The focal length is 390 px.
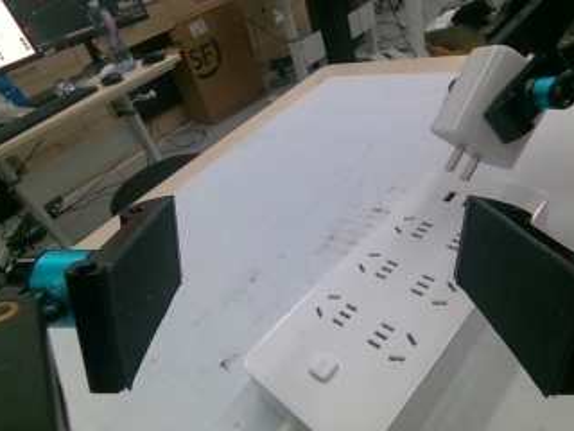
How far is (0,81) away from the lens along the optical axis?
4.784 feet

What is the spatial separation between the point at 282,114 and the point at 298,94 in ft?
0.28

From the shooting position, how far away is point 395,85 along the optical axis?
1.840ft

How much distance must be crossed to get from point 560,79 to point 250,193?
1.002ft

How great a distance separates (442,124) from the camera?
0.678ft

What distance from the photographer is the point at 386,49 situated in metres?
2.41

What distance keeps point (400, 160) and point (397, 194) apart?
0.06 metres

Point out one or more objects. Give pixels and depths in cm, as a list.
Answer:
- charger (481, 108): 19.6 cm

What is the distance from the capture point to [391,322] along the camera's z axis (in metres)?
0.21

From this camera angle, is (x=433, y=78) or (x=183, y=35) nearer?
(x=433, y=78)

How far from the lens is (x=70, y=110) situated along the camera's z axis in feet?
4.08

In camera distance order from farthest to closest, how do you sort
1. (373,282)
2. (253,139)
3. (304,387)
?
(253,139), (373,282), (304,387)

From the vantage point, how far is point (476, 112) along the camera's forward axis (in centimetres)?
19.6

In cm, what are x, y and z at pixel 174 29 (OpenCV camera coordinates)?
(-68.2, -112.9, 234.9)

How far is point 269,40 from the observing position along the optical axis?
276.2 cm

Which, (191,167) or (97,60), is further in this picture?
(97,60)

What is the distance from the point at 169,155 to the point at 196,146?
0.18m

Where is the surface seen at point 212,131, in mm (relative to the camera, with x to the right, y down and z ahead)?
(-486, -543, 2531)
